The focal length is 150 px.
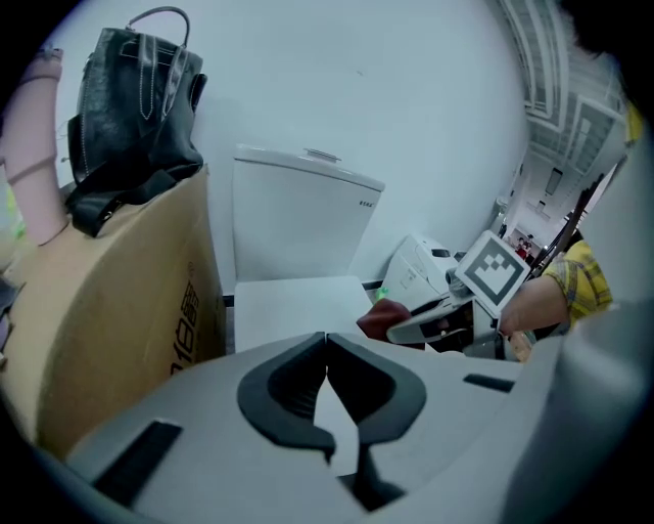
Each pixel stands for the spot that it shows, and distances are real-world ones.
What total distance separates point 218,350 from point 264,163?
0.564m

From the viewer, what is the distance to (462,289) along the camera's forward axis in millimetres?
141

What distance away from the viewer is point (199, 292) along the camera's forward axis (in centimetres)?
32.8

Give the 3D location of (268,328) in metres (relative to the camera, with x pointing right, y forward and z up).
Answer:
(-0.118, 0.288, -0.136)

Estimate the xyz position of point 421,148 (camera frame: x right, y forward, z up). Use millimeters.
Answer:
(426, 537, 502)

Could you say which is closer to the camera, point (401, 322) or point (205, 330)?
point (401, 322)

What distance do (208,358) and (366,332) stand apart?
0.408 meters

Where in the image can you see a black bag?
[134, 102]

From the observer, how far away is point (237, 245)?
0.322 metres

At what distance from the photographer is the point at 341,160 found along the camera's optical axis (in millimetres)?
476

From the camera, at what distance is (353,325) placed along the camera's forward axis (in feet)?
1.176

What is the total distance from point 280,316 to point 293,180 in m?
0.282

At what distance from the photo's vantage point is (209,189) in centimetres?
37.8

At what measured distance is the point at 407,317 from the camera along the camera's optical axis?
0.660 ft

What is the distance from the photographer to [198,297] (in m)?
0.316

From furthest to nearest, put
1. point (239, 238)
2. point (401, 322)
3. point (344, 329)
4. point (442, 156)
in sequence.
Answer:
point (442, 156)
point (344, 329)
point (239, 238)
point (401, 322)

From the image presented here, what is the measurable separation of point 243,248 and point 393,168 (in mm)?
638

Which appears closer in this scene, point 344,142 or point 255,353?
point 255,353
